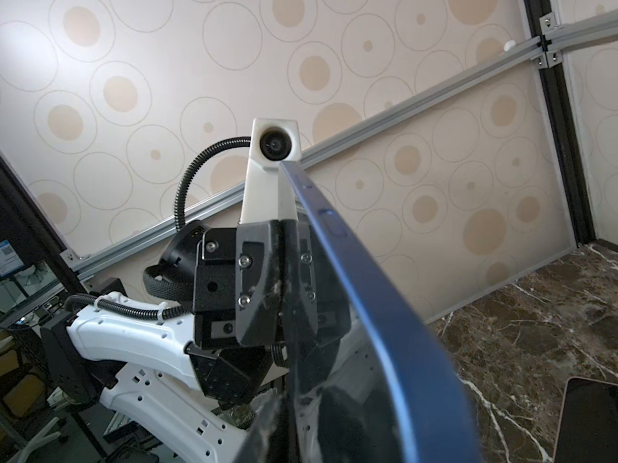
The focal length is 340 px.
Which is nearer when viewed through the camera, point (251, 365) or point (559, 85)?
point (251, 365)

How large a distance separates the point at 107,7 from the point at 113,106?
15.1 cm

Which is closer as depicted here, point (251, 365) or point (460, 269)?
point (251, 365)

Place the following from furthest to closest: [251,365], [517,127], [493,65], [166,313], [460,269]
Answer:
[460,269] → [517,127] → [493,65] → [166,313] → [251,365]

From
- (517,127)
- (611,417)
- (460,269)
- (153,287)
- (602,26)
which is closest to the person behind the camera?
(153,287)

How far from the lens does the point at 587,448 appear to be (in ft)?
1.359

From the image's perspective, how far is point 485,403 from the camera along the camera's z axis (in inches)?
21.05

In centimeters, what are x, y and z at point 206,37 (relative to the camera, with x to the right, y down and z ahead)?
(-18.1, -32.6, 60.2)

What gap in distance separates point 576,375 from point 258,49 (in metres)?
0.729

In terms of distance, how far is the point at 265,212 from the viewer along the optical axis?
0.822 ft

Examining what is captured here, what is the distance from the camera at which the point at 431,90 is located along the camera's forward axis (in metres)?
0.632

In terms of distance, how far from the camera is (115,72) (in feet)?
2.007

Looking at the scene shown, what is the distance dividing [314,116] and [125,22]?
0.355m

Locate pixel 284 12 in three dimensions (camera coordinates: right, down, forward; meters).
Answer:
(-0.043, -0.371, 0.598)

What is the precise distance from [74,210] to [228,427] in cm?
48.9

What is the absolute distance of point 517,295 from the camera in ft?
2.244

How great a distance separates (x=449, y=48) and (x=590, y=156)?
0.365 metres

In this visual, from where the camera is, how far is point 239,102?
2.091ft

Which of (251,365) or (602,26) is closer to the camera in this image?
(251,365)

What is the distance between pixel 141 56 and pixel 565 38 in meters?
0.764

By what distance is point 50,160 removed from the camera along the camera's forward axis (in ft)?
2.135

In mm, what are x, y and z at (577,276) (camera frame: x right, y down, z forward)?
(540, 84, 647)

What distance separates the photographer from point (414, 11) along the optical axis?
1.997 feet
